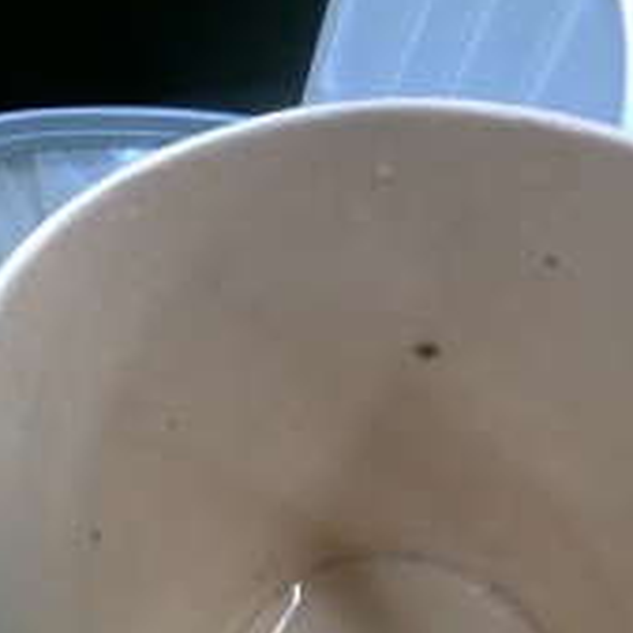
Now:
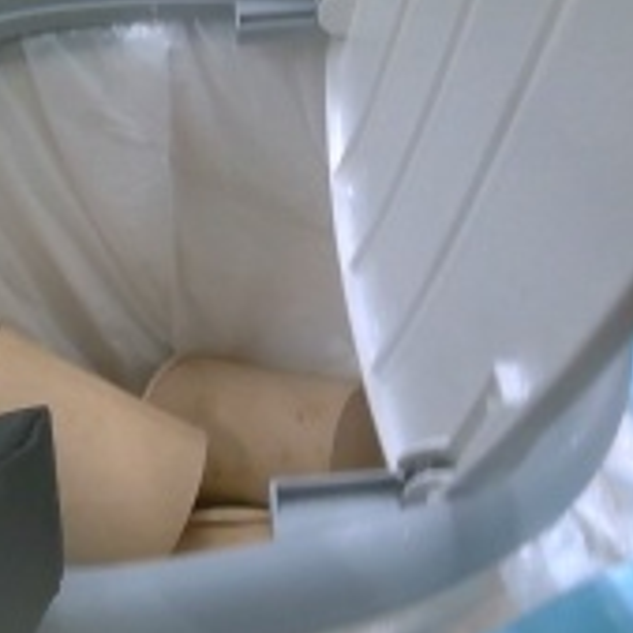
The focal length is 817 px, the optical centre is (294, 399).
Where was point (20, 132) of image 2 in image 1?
[22, 225]
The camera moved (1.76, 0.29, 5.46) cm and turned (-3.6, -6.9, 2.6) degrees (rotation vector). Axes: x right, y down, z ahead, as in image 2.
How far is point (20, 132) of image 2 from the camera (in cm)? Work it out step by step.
In image 1: (22, 225)
Lens distortion: small
Corrected for the turn = (22, 225) rotated by (3.6, 6.9, -2.6) degrees = (116, 187)
Shift in x = 116 - 20 = 96 px
Pixels from centre = 116 - 294 = -178 px
Depth = (focal length × move right - pixels from centre × move ahead) / shift = (817 × 1.76 - (-178) × 5.46) / 96 = (1437.92 - (-971.88)) / 96 = 2409.8 / 96 = 25.1 cm
